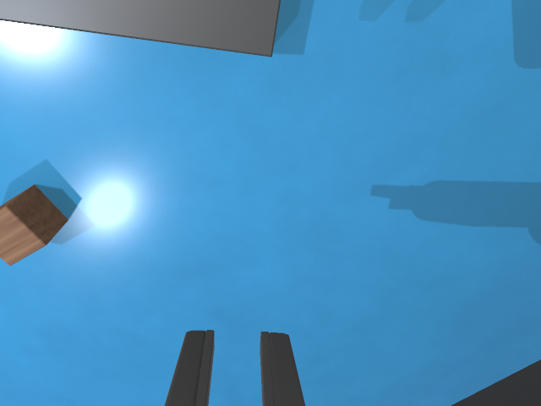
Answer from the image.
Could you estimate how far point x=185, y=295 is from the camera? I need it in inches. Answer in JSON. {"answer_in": 10.5}
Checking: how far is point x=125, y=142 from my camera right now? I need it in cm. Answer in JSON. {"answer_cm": 20.4}
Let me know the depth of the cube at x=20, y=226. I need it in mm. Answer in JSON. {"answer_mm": 189}
